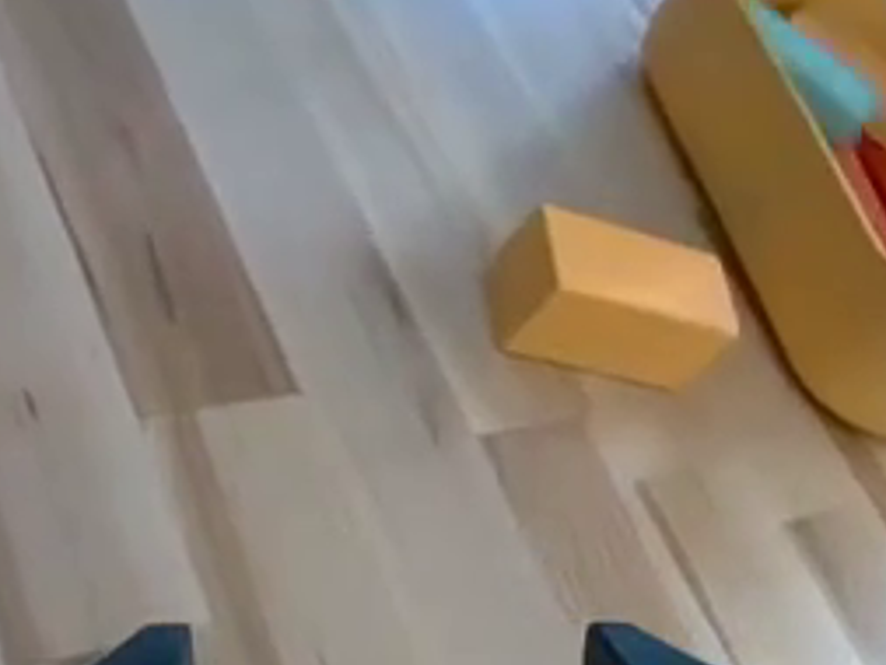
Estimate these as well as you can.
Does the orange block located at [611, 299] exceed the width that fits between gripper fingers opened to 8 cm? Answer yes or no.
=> No.
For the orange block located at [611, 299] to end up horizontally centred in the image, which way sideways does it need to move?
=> Left.
